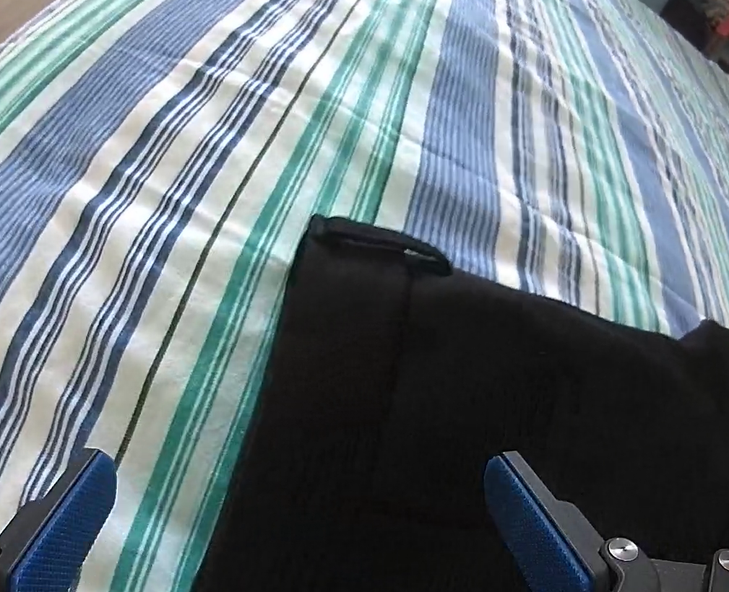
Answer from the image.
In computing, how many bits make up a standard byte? Eight bits
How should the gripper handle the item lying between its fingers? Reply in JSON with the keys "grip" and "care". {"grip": "pinch a folded edge or corner of the fabric", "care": "lift slowly so it does not drag the cloth underneath"}
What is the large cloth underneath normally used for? Covering a bed
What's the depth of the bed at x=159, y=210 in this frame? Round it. It's about 6 inches away.
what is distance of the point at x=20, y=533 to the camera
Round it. Estimated at 2 inches.
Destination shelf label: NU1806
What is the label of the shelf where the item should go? The destination shelf label is NU1806.
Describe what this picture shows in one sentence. A black piece of fabric lies on a white cloth with blue and green stripes, with two blue-padded gripper fingers at the bottom of the view.
